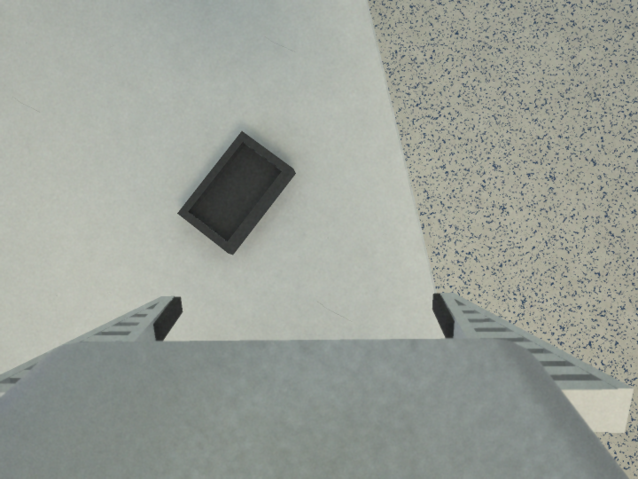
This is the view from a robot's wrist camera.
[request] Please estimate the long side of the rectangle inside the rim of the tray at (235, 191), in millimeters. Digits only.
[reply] 72
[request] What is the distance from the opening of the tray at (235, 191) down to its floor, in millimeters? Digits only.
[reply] 8
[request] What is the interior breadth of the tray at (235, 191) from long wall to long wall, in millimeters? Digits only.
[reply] 41
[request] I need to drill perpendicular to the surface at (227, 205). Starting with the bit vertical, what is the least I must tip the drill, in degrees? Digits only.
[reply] 0
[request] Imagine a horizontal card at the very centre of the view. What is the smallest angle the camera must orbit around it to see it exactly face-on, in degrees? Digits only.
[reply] 9
